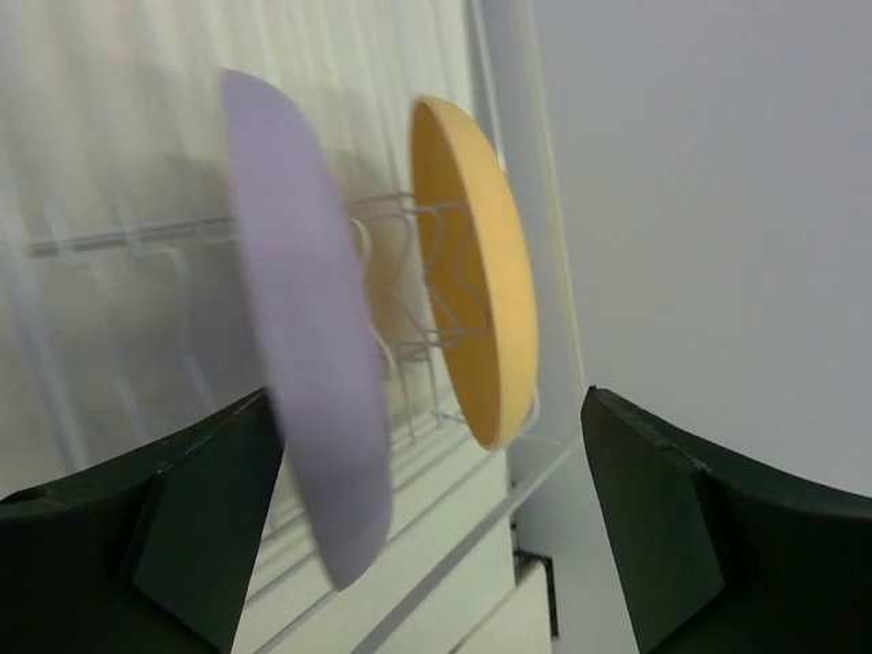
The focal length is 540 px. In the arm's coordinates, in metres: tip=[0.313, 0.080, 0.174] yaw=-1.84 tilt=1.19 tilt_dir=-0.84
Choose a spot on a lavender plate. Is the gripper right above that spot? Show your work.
Lavender plate: at (307, 395)
Where the gripper would land: (143, 380)
Error right in the image ≈ -0.034 m, after correcting for the viewing angle (in raw pixels, the point is right of the landing spot)
Error up in the image ≈ 0.003 m
Image right, in the arm's axes = (cos(yaw), sin(yaw)) = (cos(-1.84), sin(-1.84)) = (-0.266, -0.964)
Image up, in the arm's axes = (-sin(yaw), cos(yaw)) = (0.964, -0.266)
Move = error right · image right + error up · image up = -0.034 · (-0.266, -0.964) + 0.003 · (0.964, -0.266) = (0.012, 0.032) m
New position = tip + move = (0.313, 0.080) + (0.012, 0.032) = (0.325, 0.112) m
Distance to move = √(0.012² + 0.032²) = 0.034 m
Lined up (within 0.02 m)? 0.034 ≥ 0.02, so no
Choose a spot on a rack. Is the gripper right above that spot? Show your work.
Rack: at (395, 232)
Where the gripper would land: (143, 380)
Error right in the image ≈ 0.181 m
Error up in the image ≈ 0.102 m
Image right, in the arm's axes = (cos(yaw), sin(yaw)) = (cos(-1.84), sin(-1.84)) = (-0.266, -0.964)
Image up, in the arm's axes = (-sin(yaw), cos(yaw)) = (0.964, -0.266)
Move = error right · image right + error up · image up = 0.181 · (-0.266, -0.964) + 0.102 · (0.964, -0.266) = (0.050, -0.202) m
New position = tip + move = (0.313, 0.080) + (0.050, -0.202) = (0.363, -0.122) m
Distance to move = √(0.050² + (-0.202)²) = 0.208 m
Lined up (within 0.02 m)? 0.208 ≥ 0.02, so no
